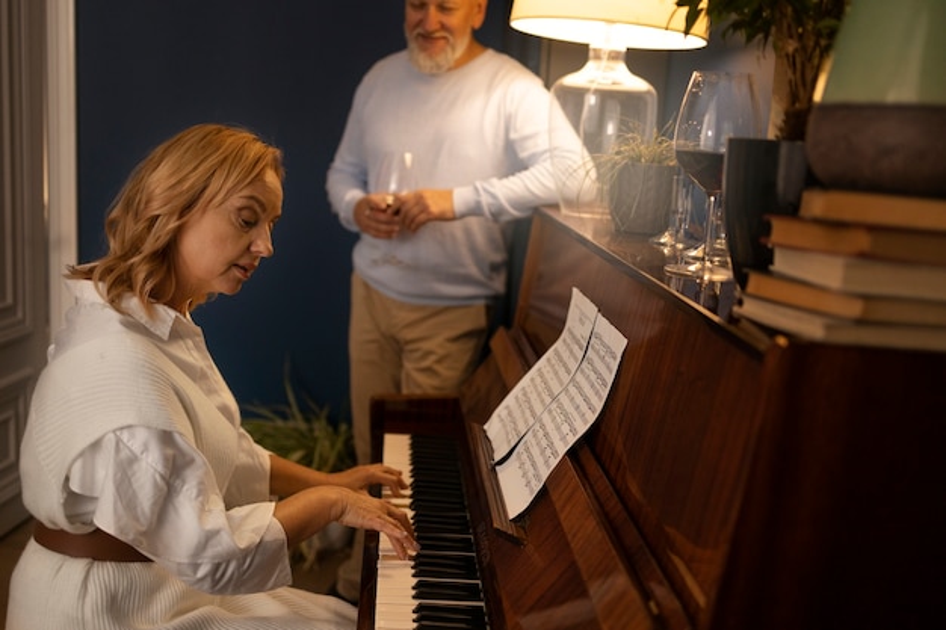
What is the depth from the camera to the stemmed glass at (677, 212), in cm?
177.1
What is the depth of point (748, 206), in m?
1.103
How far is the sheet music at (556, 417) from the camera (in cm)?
154.2
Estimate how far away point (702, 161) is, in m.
1.446
